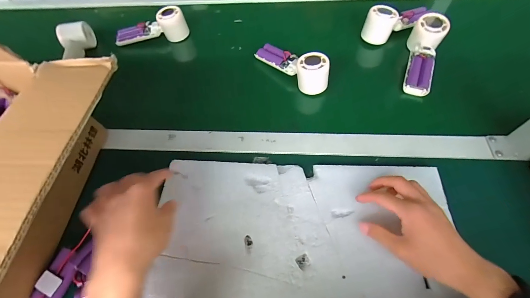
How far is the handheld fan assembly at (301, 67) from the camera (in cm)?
48.8
